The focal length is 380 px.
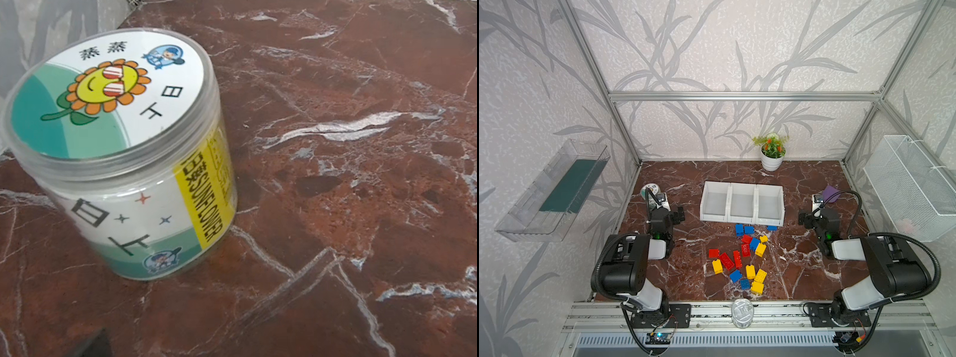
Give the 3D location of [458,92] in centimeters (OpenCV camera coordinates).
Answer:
(16.4, -6.0, 25.8)

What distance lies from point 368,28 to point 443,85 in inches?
3.55

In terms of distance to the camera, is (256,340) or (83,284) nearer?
(256,340)

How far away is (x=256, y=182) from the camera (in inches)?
9.27

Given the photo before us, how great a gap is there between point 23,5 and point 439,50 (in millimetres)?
356

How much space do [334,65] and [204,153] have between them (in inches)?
6.86

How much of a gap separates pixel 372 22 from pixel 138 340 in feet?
0.960

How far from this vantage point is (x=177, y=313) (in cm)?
19.6

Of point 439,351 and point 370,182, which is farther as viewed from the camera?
point 370,182

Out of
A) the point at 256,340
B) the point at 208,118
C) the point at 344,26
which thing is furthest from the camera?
the point at 344,26

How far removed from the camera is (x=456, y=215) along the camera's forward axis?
0.662ft

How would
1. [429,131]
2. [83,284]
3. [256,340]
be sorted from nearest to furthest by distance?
[256,340]
[83,284]
[429,131]

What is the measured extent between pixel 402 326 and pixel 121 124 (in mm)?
148

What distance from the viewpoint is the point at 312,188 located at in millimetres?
227

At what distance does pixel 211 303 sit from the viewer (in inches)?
7.71

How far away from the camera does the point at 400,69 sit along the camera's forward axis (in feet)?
0.927

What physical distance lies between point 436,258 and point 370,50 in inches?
7.08

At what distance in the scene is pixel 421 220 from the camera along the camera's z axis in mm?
203

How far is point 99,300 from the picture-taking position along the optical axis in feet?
0.677

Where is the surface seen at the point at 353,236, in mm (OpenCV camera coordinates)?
(63, 29, 205)

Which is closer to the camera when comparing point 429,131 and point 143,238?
point 143,238

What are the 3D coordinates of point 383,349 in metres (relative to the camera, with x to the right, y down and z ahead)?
(0.066, 0.071, 0.170)

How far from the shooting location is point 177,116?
0.150m
